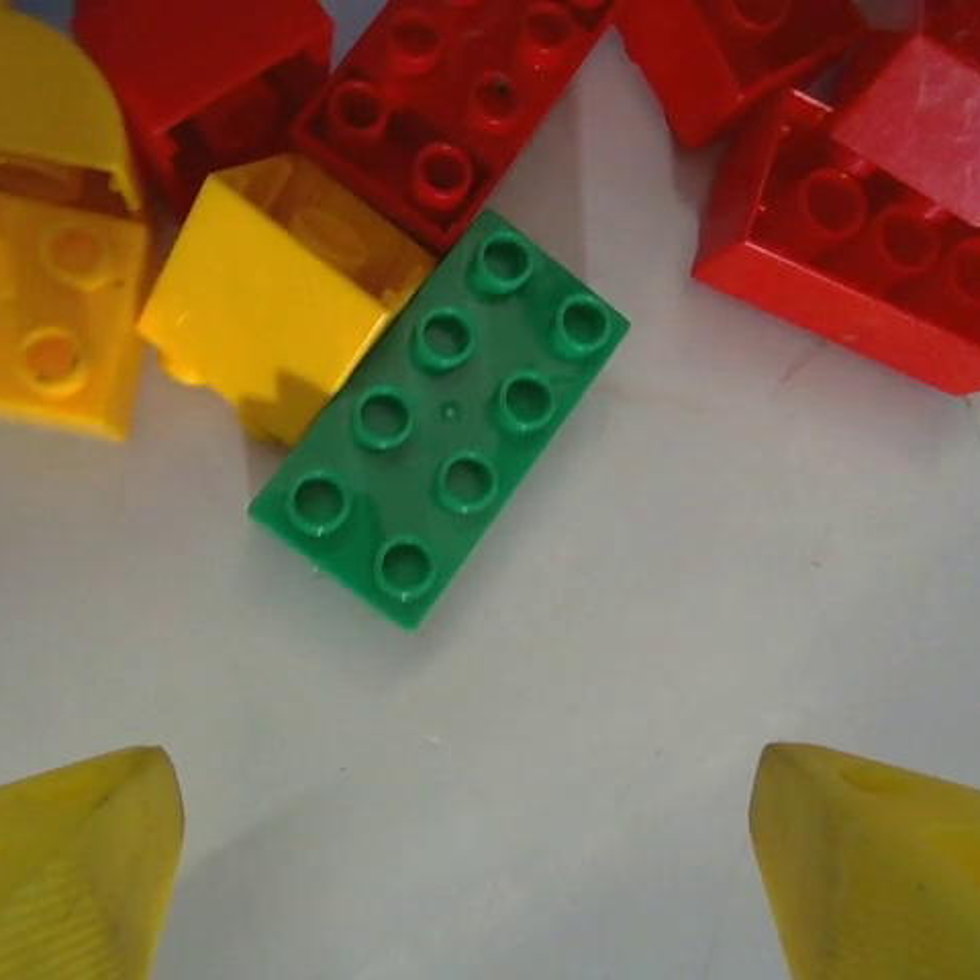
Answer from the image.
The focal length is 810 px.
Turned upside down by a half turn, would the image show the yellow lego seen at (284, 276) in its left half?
no
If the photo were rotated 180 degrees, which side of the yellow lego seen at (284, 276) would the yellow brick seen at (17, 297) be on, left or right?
right
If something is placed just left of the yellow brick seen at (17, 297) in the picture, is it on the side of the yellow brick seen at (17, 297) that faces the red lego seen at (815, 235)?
no
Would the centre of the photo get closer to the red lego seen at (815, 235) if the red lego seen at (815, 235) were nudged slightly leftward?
yes
